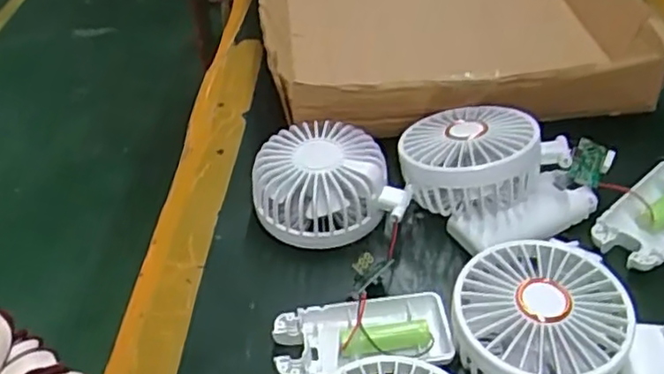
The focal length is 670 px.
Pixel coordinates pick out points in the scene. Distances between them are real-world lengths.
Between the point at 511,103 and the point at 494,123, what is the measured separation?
4.4 centimetres

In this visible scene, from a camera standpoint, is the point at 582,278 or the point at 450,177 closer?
the point at 582,278

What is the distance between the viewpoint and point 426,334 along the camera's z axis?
364 mm

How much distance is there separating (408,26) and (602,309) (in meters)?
0.98

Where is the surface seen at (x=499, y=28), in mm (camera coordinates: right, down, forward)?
(309, -293, 1242)

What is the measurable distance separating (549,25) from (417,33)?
0.777ft

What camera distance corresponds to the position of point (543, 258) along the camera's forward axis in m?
0.37

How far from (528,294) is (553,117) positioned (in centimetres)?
18.8

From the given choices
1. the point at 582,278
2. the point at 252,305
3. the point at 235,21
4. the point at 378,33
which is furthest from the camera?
the point at 378,33

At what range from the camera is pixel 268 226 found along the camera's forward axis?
1.412 ft

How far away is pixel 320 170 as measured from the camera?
41.7 centimetres

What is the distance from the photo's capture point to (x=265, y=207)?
1.413ft

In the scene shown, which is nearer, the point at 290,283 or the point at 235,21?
the point at 290,283

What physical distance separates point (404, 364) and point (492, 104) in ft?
0.70

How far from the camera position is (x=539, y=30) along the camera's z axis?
1229mm

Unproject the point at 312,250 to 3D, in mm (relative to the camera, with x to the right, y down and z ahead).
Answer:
(-13, 40, 427)

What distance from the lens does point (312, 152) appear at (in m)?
0.43

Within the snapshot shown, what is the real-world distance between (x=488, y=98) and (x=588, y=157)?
7.6cm

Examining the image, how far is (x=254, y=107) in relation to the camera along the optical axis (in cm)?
53.5

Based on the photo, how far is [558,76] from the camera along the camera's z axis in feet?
1.50

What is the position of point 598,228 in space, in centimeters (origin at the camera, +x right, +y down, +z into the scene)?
(16.5, 2.5, 41.5)

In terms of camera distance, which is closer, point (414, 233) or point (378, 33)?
point (414, 233)

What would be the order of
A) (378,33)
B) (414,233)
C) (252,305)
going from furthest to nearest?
(378,33)
(414,233)
(252,305)
